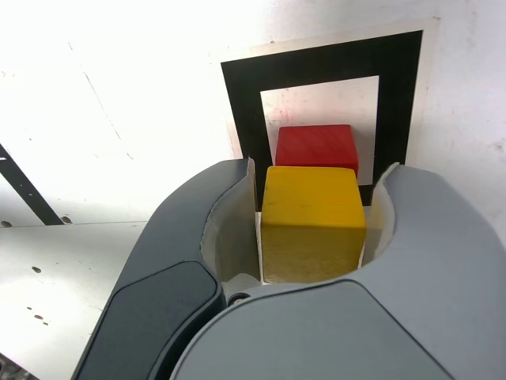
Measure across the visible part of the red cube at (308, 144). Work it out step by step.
Real span ≈ 4.2 cm
Endpoints: (278, 140), (357, 151)
Apparent span = √((357 - 278)² + (151 - 140)²) = 80 px
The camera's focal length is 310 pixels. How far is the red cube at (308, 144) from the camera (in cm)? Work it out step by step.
Distance from the camera = focal length × real span / apparent span = 310 × 4.2 / 80 = 16.3 cm
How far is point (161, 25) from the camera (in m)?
0.15
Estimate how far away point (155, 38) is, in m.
0.16
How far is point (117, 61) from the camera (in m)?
0.17
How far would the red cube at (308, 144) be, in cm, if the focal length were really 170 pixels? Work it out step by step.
Distance from the camera = focal length × real span / apparent span = 170 × 4.2 / 80 = 8.9 cm
